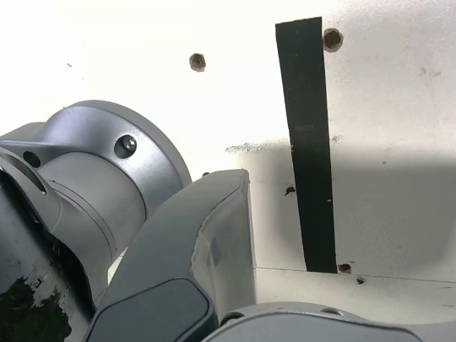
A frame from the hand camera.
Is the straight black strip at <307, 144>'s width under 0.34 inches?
No

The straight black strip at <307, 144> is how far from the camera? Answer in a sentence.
I'd say 7 inches.

